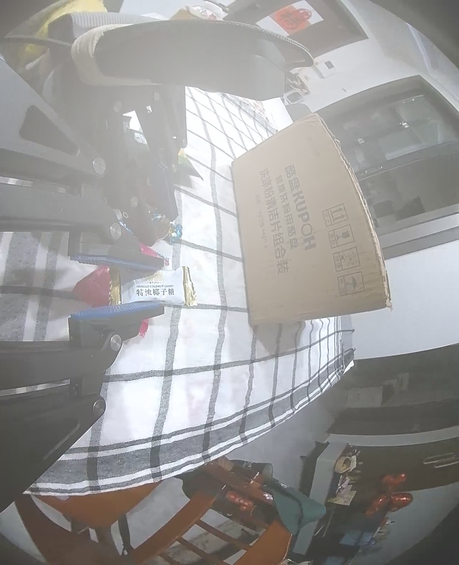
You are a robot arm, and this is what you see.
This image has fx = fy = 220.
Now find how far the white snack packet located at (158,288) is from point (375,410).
351.2cm
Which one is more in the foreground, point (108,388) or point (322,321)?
point (108,388)
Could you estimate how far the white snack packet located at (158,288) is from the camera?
12.4cm
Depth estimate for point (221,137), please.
29.8cm
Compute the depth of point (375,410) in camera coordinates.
207.9cm
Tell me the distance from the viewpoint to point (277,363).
26.8cm
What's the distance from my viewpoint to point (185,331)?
18.6cm
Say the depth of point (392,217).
258.5cm
